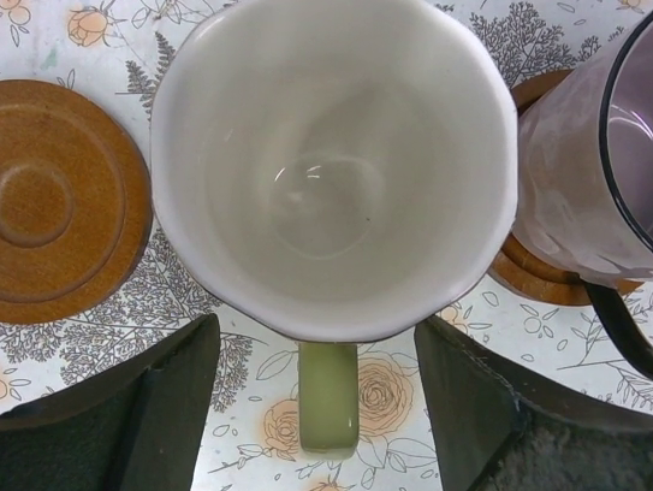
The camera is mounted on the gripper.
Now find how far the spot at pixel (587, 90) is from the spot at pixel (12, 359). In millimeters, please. About 258 millimeters
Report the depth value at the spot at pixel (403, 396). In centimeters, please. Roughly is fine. About 22 centimeters
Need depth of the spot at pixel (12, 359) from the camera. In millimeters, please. About 216 millimeters
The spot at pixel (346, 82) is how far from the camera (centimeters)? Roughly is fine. About 13 centimeters
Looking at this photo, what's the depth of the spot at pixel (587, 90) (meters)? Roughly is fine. About 0.14 meters
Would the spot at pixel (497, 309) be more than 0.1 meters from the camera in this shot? Yes
